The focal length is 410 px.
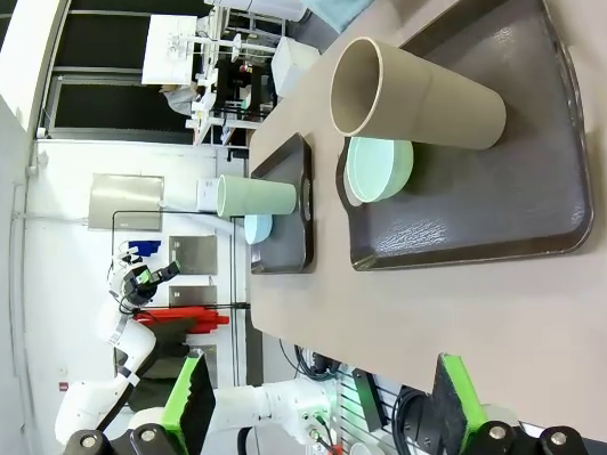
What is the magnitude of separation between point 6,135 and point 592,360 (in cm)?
380.4

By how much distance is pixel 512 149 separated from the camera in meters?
0.362

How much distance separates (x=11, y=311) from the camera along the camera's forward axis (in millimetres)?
2962

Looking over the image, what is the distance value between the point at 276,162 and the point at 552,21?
0.754 meters

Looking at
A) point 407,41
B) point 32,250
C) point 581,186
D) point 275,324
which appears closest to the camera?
point 581,186

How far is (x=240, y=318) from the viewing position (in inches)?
165.23

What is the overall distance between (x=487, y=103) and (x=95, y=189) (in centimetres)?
391.5

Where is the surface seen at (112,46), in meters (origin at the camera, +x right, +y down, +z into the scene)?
(-1.925, -1.837, 3.595)

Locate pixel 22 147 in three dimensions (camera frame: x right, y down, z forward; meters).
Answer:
(-2.586, -0.761, 3.152)

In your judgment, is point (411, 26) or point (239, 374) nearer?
point (411, 26)

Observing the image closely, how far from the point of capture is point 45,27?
309.8 centimetres

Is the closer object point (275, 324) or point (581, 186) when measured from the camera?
point (581, 186)

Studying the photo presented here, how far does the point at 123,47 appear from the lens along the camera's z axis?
364.0cm

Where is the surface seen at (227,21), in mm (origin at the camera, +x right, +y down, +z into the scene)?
(-644, -1736, 3150)

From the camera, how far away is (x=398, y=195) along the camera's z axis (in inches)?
21.21

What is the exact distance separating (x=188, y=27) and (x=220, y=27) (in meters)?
0.258

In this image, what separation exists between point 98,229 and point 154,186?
0.689m

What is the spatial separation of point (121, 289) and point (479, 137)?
0.970 meters

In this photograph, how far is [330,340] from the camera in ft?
2.378

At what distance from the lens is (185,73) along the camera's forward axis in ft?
9.440

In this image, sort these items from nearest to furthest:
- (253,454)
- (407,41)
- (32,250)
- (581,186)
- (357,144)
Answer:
(581,186)
(407,41)
(357,144)
(32,250)
(253,454)

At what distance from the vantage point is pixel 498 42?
37.2 cm

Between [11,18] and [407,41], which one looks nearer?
[407,41]
